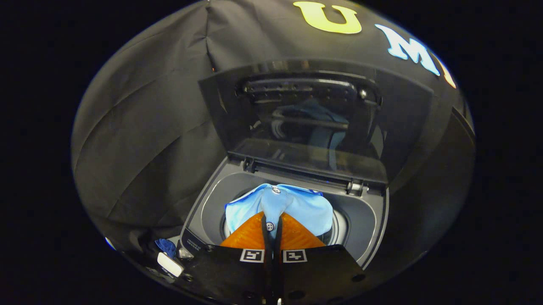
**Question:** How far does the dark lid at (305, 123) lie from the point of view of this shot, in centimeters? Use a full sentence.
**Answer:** Measured from the camera, the dark lid at (305, 123) is 20.8 centimeters away.

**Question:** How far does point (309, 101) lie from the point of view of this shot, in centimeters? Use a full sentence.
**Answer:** Measured from the camera, point (309, 101) is 17.6 centimeters away.

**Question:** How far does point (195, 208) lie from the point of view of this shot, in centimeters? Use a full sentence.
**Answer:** Measured from the camera, point (195, 208) is 27.2 centimeters away.

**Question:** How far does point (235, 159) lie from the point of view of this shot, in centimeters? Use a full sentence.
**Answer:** Measured from the camera, point (235, 159) is 36.2 centimeters away.

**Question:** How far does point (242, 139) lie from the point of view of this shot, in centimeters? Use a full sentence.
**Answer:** Measured from the camera, point (242, 139) is 29.4 centimeters away.

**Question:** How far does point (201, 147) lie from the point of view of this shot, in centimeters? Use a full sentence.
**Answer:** Measured from the camera, point (201, 147) is 67.6 centimeters away.

